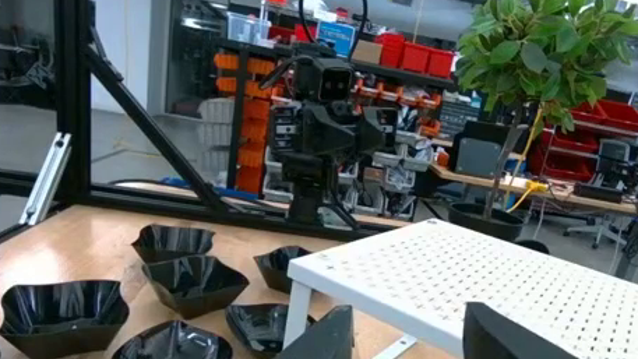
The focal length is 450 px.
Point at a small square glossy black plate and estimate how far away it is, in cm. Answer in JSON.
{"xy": [198, 271], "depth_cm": 50.4}
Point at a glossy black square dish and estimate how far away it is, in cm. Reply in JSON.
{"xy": [71, 331], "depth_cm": 35.0}
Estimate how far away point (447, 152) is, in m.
2.503
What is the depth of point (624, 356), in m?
0.244
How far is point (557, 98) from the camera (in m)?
0.592
